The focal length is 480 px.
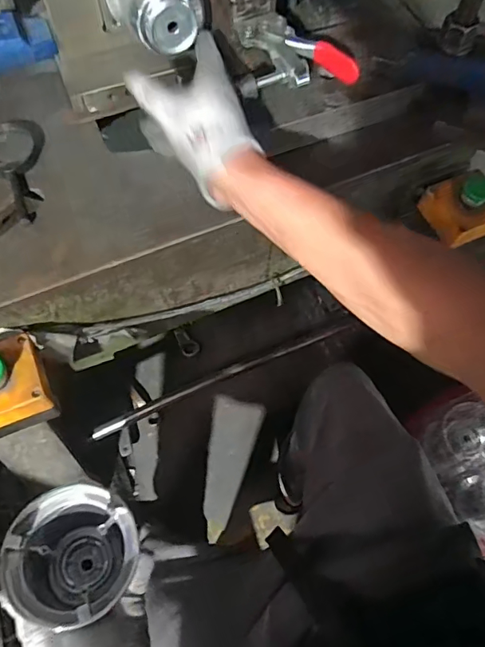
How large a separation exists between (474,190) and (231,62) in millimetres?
295

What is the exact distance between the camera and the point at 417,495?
0.567 metres

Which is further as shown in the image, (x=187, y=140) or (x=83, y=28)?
(x=83, y=28)

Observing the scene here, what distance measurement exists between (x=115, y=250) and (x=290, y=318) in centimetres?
74.7

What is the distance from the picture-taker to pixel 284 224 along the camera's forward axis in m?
0.373

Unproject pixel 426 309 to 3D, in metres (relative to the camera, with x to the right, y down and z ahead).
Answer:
(0.132, -0.010, 0.346)

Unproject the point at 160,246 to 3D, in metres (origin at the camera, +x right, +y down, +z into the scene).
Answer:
(-0.080, -0.076, 0.470)

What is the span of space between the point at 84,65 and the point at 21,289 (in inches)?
10.32

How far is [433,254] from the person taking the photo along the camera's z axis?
350 millimetres

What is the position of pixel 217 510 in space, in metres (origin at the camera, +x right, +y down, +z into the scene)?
(-0.057, 0.424, 1.078)

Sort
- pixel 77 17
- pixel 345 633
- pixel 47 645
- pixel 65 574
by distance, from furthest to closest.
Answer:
pixel 77 17 → pixel 345 633 → pixel 65 574 → pixel 47 645

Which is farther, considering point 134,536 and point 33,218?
point 33,218

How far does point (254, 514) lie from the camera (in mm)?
1075

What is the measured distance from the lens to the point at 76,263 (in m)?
0.455

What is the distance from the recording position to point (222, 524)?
3.494 feet

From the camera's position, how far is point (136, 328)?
57.3 cm

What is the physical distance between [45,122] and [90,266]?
19.5 centimetres

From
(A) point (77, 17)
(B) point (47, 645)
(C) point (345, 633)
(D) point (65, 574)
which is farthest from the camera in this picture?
(A) point (77, 17)

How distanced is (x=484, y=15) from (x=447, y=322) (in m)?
2.220

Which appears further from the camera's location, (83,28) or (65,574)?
(83,28)

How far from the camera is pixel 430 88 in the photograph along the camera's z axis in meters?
0.511

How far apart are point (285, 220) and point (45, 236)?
24.4cm

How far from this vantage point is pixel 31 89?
1.796ft
